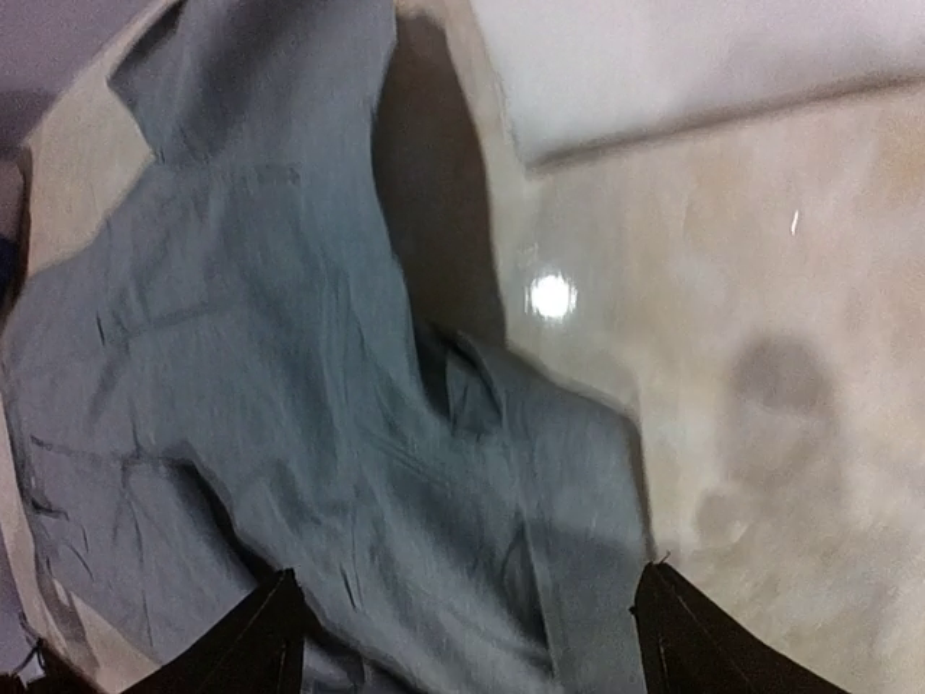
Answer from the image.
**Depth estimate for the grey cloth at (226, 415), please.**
Around 24.5 centimetres.

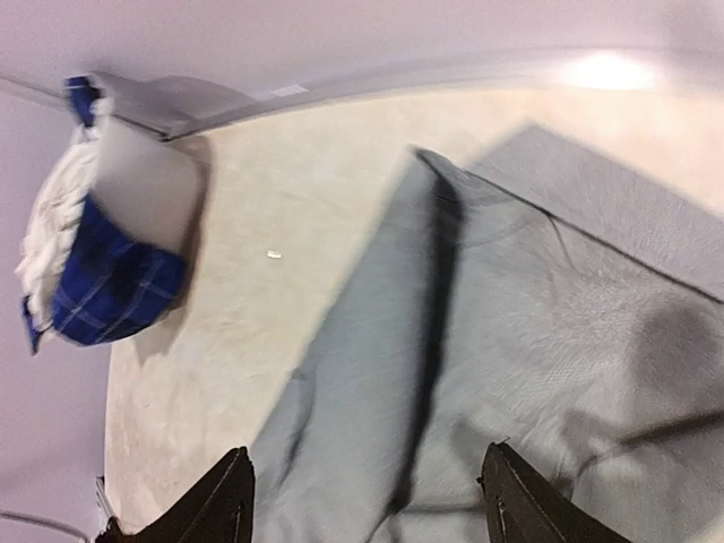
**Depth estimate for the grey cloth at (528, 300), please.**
Around 19.1 centimetres.

